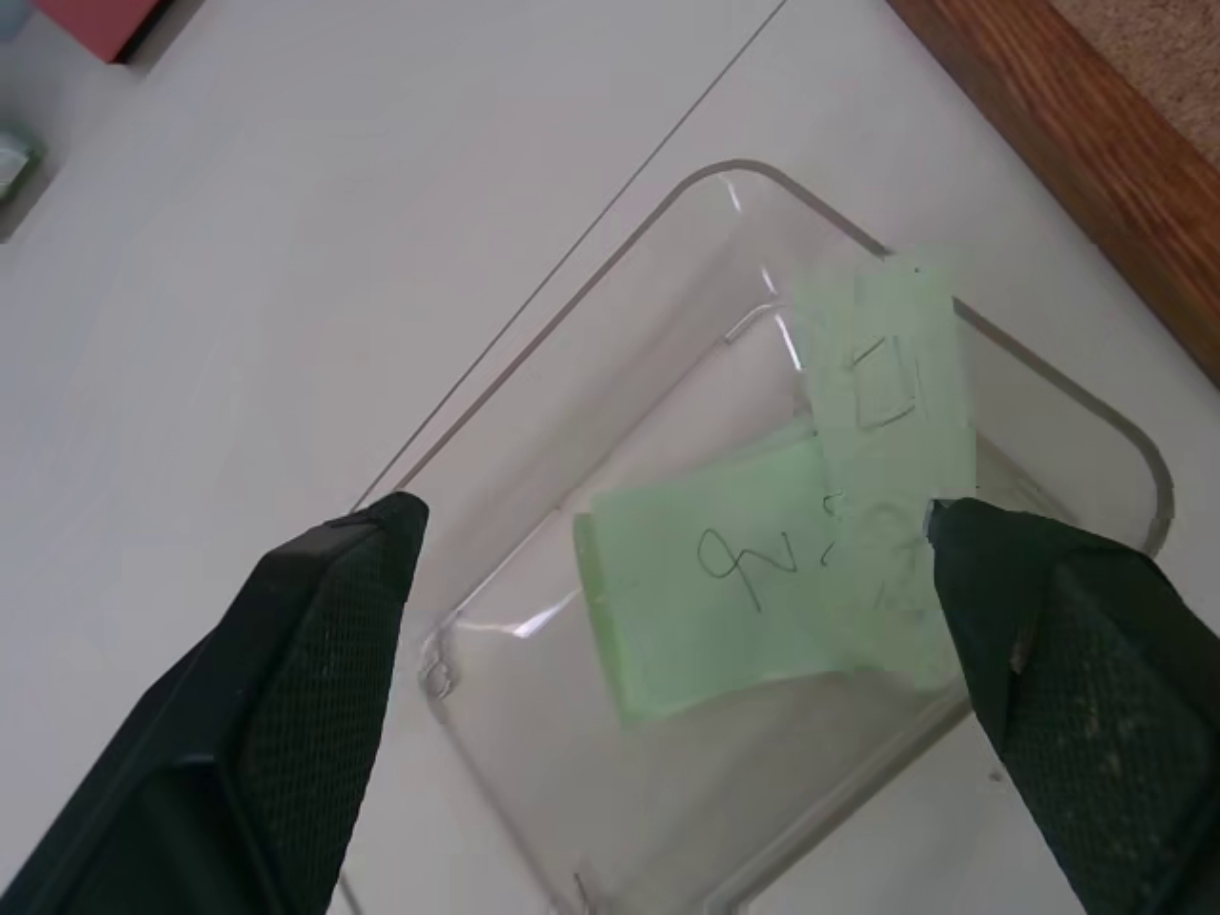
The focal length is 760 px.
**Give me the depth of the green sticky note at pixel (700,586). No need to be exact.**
6 inches

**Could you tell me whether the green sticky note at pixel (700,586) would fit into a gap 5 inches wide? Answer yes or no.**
yes

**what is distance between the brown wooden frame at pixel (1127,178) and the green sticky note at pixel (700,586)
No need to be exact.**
5 inches

